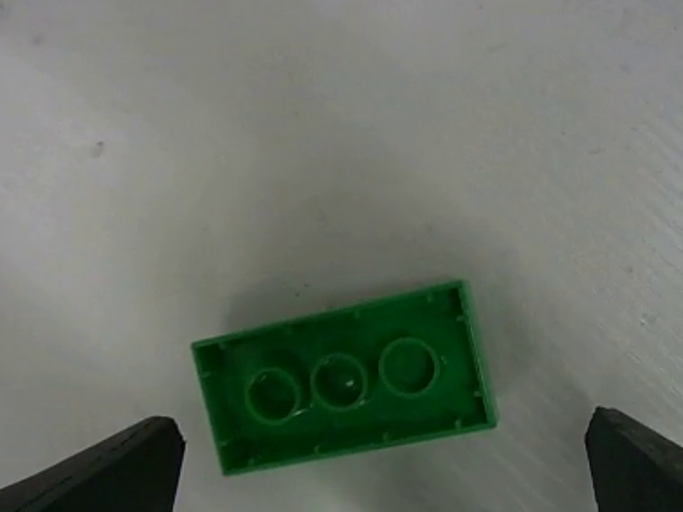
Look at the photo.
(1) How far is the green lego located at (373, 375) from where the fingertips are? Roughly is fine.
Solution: about 1 centimetre
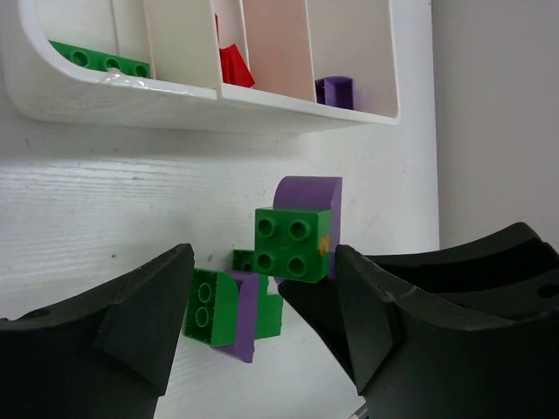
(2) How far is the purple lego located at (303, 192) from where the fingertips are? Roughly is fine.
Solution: about 4 centimetres
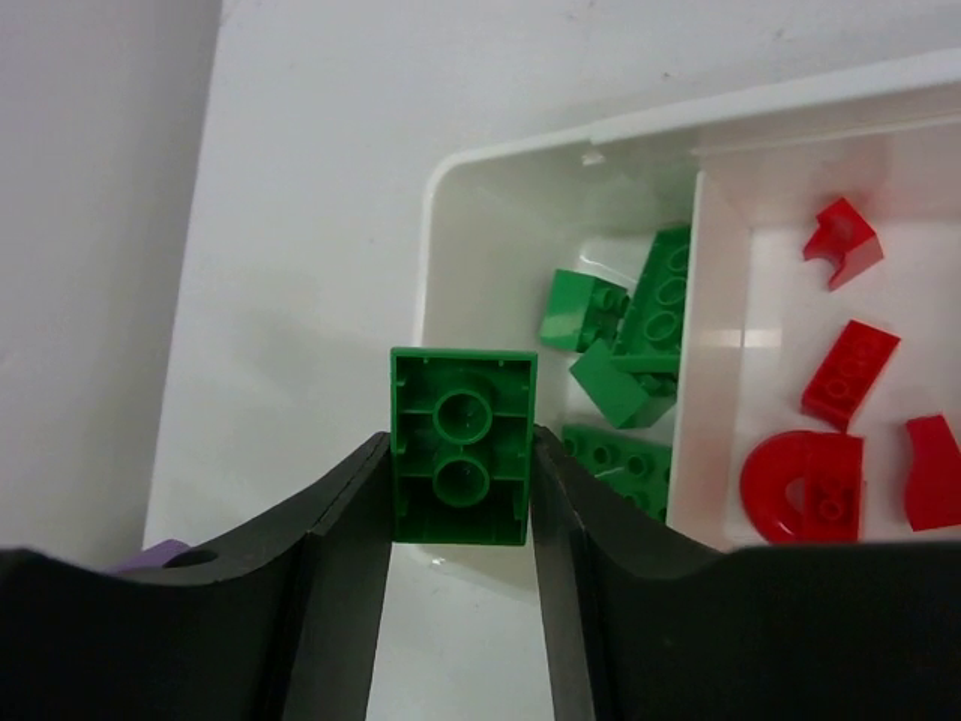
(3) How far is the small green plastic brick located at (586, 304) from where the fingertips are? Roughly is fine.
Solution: about 11 centimetres
